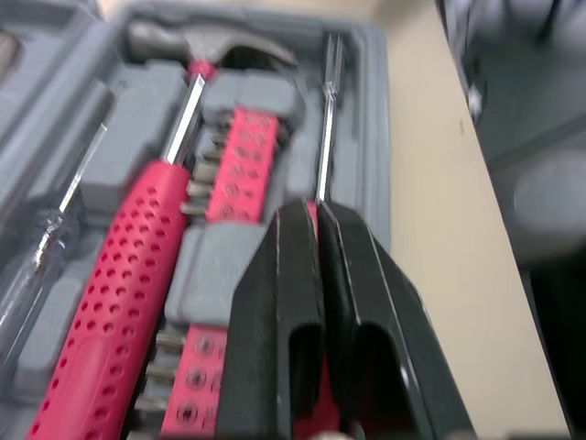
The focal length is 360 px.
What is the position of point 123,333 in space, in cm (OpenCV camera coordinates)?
(-4.4, 2.9, 9.2)

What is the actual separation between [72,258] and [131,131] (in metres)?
0.047

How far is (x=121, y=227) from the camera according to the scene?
0.346 ft

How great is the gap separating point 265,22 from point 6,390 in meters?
0.161

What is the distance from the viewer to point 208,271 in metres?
0.100

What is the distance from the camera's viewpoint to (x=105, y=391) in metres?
0.086

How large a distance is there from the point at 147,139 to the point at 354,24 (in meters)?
0.104

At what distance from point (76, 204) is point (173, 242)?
3.8 cm

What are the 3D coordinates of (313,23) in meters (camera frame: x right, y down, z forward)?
(0.009, -0.087, 0.158)

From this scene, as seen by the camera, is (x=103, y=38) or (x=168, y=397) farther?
(x=103, y=38)

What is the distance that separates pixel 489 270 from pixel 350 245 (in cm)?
8.3

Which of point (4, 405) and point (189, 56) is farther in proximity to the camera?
point (189, 56)

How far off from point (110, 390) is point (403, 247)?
98mm

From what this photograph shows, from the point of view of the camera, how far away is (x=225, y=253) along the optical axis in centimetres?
10.4

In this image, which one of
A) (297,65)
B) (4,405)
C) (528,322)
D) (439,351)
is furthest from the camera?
(297,65)

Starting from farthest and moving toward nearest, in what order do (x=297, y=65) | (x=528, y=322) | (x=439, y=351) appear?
(x=297, y=65) → (x=528, y=322) → (x=439, y=351)

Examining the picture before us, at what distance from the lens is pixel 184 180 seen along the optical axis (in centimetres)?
12.0

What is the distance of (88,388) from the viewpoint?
85 mm

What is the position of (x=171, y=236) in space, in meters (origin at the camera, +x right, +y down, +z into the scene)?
(-0.037, 0.005, 0.108)

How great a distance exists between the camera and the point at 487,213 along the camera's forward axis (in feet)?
0.460

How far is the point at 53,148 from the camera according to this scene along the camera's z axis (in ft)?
0.405

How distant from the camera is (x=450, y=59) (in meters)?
0.200
